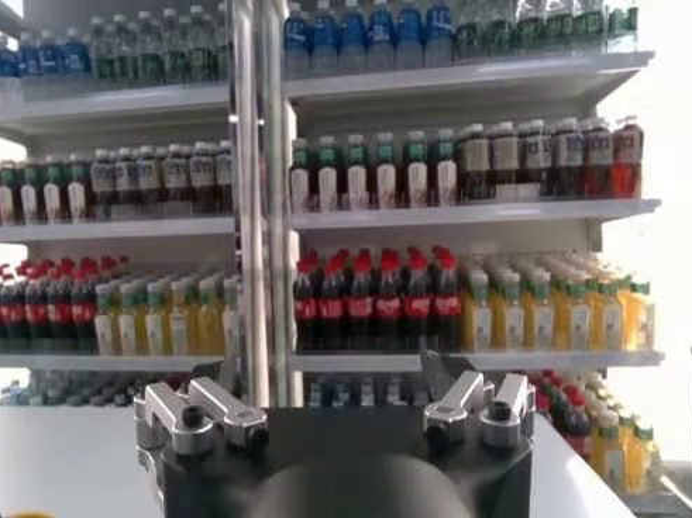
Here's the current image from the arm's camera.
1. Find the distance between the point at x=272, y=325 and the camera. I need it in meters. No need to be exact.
1.10 m
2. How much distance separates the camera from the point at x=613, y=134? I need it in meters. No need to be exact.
1.10 m
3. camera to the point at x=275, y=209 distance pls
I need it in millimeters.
1130 mm
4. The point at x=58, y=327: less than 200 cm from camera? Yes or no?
yes
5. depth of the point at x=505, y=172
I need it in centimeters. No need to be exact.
114 cm
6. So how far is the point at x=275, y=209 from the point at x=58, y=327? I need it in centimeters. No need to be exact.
69 cm
